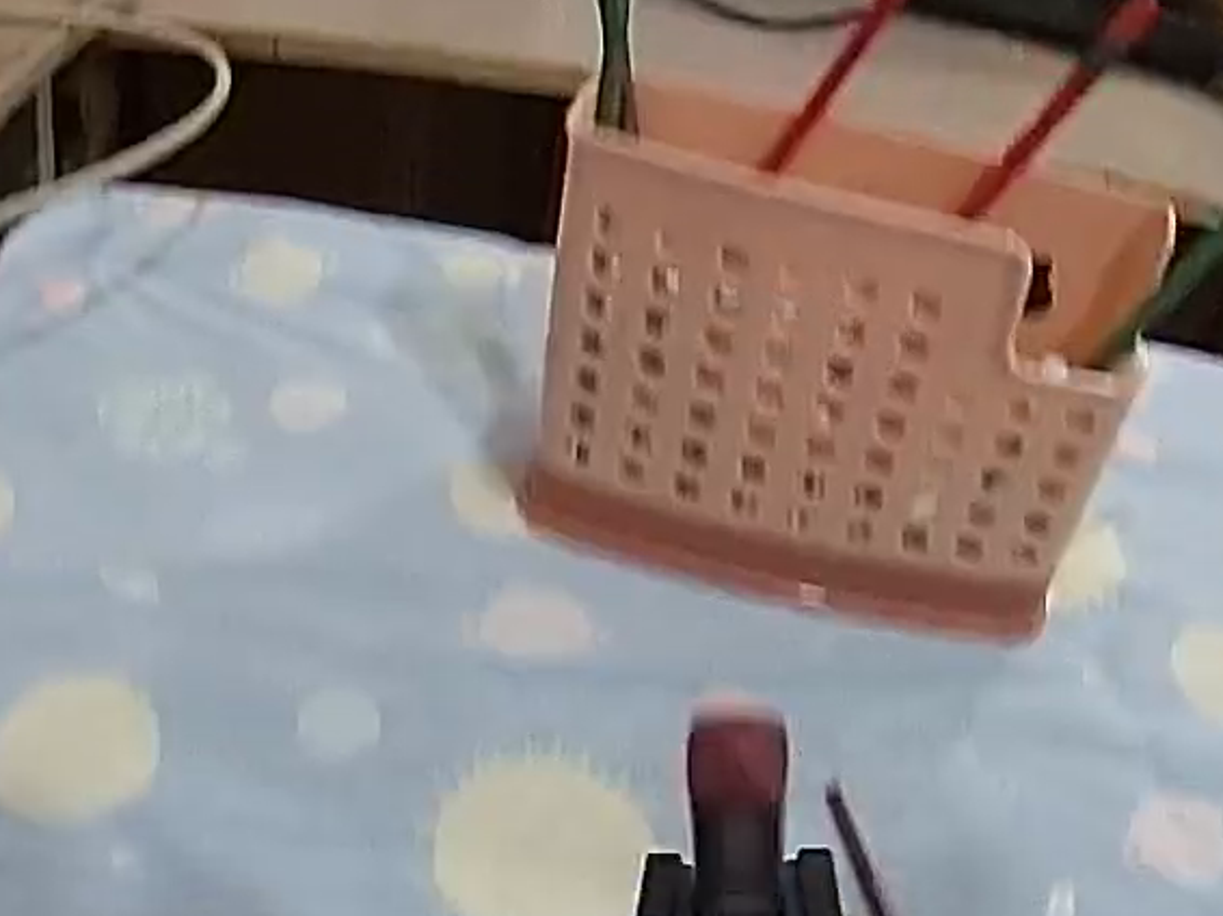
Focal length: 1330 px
Q1. If the photo were mistakenly rotated 180 degrees and then flipped top-to-bottom, which side of centre would the light blue cloth at column 189, row 757 be on, left or right?
A1. right

Q2. The light blue cloth at column 189, row 757 would fall on which page of a book spread, left or right, if the image is printed as-is?
A2. left

